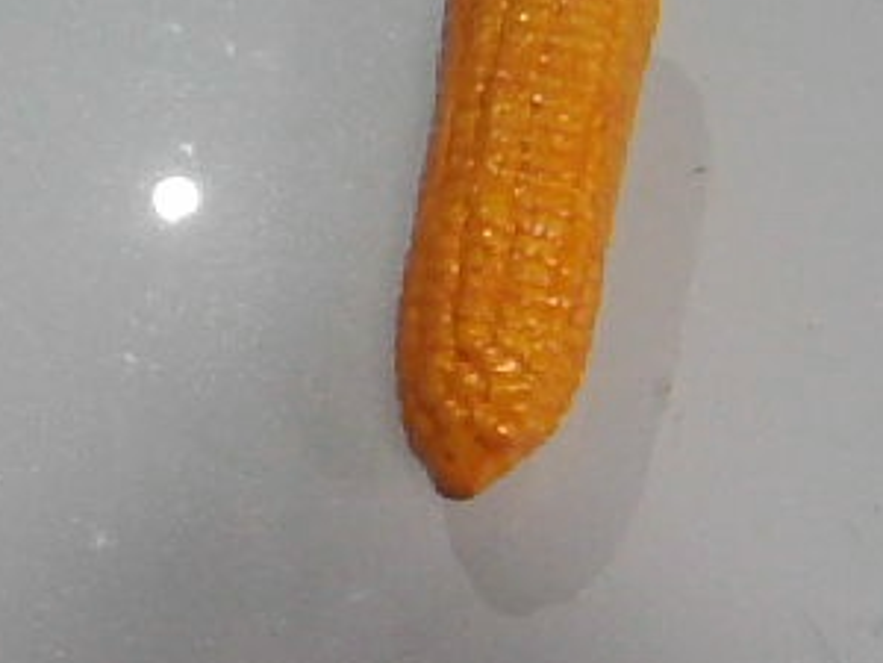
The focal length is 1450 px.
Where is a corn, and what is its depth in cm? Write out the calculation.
Location: (551, 13)
Opposite edges: (426, 171), (615, 201)
Span in the image = √((615 − 426)² + (201 − 171)²) = 191 px
True span ≈ 3.8 cm
Depth = focal length × true span ÷ span in the image = 1450 × 3.8 ÷ 191 = 28.8 cm
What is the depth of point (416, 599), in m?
0.291
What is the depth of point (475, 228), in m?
0.277
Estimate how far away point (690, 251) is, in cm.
31.3
